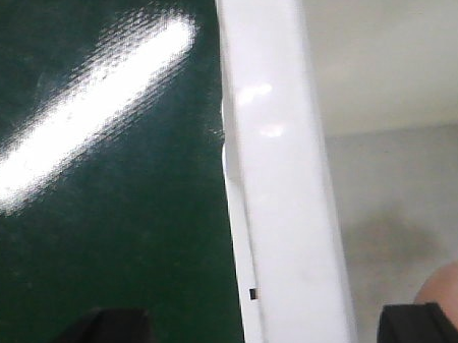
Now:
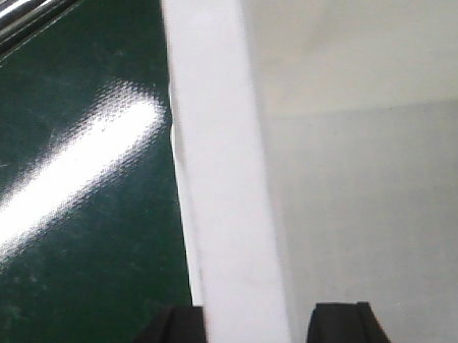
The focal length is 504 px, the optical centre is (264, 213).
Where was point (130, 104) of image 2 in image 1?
[140, 42]
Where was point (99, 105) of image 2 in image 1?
[99, 43]
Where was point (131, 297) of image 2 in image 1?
[137, 301]
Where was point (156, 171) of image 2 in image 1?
[171, 135]
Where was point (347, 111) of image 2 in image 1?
[446, 68]
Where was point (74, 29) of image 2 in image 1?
out of view
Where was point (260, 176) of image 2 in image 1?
moved
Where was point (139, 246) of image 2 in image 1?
[148, 235]
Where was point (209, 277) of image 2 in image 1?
moved
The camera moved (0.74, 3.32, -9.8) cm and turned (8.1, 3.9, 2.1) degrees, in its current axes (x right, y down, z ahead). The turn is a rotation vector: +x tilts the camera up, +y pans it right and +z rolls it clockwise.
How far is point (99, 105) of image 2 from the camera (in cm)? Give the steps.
In image 1: (99, 43)
Lens distortion: small
Corrected for the turn = (99, 43) rotated by (-8.1, -3.9, -2.1) degrees = (62, 123)
Disparity in x = 62 − 99 = -37 px
Pixels from centre = 62 − 264 = -202 px
Depth = (focal length × move right − pixels from centre × move ahead) ÷ disparity = (504 × 0.74 − (-202) × (-9.8)) ÷ (-37) = (372.96 − 1979.6) ÷ (-37) = -1606.64 ÷ (-37) = 43.4 cm
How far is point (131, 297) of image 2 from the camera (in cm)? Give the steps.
In image 1: (137, 301)
Lens distortion: small
Corrected for the turn = (137, 301) rotated by (-8.1, -3.9, -2.1) degrees = (99, 385)
Disparity in y = 385 − 297 = 88 px
Pixels from centre = 385 − 213 = 172 px
Depth = (focal length × move down − pixels from centre × move ahead) ÷ disparity = (504 × 3.32 − 172 × (-9.8)) ÷ 88 = (1673.28 − (-1685.6)) ÷ 88 = 3358.88 ÷ 88 = 38.2 cm
